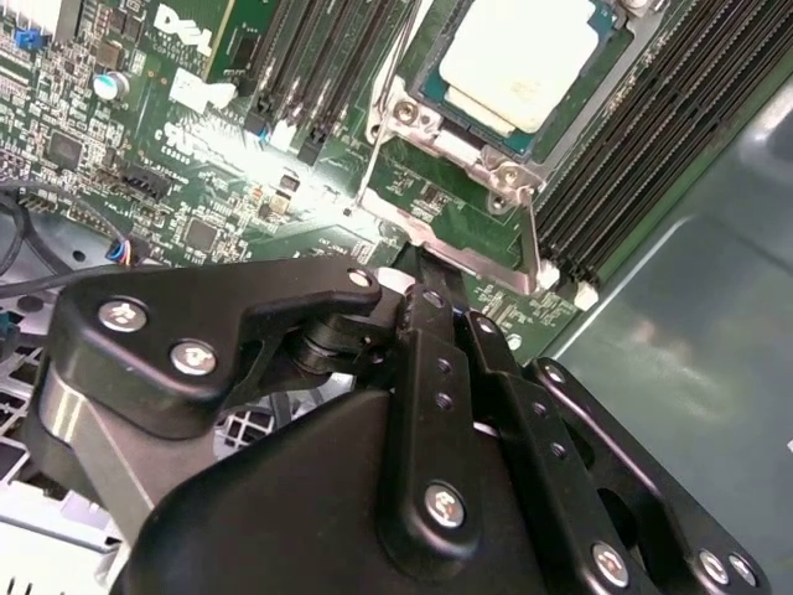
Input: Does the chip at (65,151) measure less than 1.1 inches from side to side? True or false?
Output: true
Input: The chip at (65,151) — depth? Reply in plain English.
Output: The depth of the chip at (65,151) is 7.4 inches.
